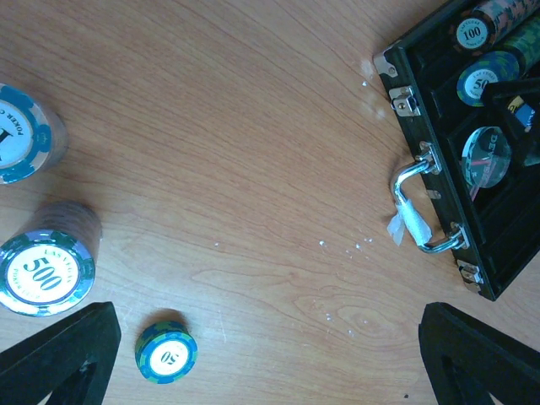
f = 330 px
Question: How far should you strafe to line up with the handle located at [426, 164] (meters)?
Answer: right by 0.139

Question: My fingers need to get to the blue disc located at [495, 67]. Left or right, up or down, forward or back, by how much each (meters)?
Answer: right by 0.201; up by 0.060; forward by 0.244

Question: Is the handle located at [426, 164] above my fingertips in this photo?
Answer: Yes

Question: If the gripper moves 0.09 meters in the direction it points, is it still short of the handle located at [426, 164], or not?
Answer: Yes

